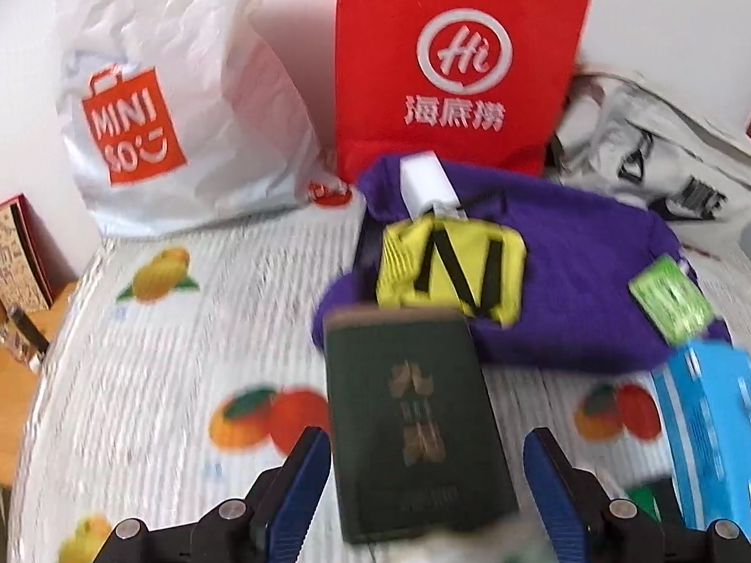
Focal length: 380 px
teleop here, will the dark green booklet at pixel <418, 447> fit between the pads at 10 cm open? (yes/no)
Yes
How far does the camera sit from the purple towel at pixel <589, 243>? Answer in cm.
About 37.1 cm
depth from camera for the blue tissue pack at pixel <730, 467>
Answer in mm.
About 179 mm
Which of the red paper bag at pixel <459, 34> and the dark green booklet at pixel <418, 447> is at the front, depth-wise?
The dark green booklet
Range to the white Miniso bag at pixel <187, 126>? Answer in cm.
About 20.2 cm
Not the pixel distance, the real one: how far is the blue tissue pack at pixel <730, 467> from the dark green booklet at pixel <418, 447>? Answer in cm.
About 20.6 cm
